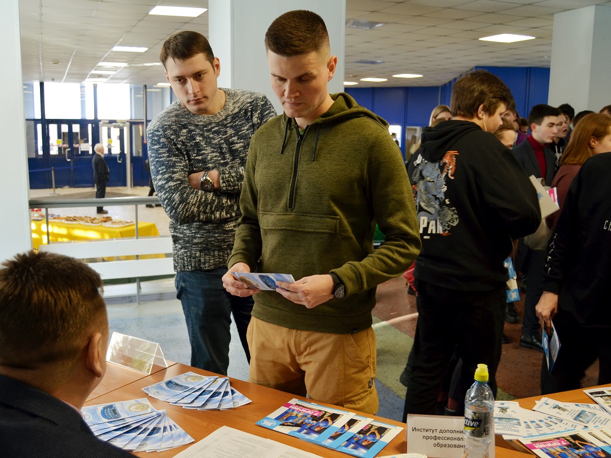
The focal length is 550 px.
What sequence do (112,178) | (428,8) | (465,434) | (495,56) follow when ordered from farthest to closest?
(112,178), (495,56), (428,8), (465,434)

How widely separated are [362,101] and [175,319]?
17.0 metres

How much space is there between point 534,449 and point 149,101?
21.5 meters

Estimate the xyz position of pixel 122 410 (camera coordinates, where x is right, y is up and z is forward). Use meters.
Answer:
(-0.52, -0.52, 1.57)

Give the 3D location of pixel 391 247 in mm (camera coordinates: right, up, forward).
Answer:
(239, -51, 1536)

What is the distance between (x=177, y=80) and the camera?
6.88ft

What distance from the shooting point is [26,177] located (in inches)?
167

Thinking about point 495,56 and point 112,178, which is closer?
point 495,56

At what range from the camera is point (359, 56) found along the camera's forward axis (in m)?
13.1

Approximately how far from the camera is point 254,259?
1.80 m

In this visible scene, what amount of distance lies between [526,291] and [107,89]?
19.6 m

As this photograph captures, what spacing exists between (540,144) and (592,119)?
1.18m

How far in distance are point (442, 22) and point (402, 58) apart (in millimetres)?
4192

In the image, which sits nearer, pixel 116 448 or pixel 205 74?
pixel 116 448

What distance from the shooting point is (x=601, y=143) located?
331 cm

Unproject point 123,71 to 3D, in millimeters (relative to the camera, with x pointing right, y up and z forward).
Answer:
(-5259, 4553, 15869)

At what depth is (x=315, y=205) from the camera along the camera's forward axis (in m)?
1.56

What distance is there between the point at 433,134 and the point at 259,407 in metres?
1.43

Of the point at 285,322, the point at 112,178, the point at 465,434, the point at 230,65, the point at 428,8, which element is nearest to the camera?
the point at 465,434

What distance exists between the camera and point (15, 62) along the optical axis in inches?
162

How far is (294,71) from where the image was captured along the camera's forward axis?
1.52m

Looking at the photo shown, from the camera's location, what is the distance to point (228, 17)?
14.9 feet

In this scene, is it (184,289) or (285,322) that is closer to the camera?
(285,322)
